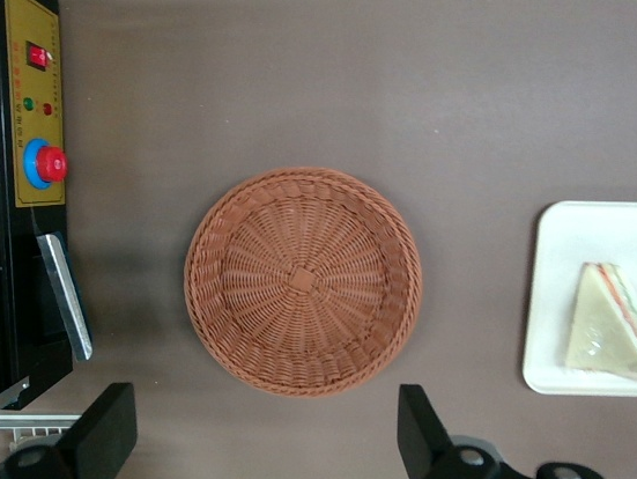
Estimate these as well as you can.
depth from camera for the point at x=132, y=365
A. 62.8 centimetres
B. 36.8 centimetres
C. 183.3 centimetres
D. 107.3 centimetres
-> A.
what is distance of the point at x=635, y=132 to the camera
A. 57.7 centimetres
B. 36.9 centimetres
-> A.
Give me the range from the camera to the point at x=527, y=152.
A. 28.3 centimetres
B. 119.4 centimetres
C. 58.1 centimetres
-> C.
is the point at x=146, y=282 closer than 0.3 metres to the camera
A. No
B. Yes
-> A.
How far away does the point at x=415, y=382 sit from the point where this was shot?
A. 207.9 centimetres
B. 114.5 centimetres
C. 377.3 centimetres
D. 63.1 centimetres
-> D.
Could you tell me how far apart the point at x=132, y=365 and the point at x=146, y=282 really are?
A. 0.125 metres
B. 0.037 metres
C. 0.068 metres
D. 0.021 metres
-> A.
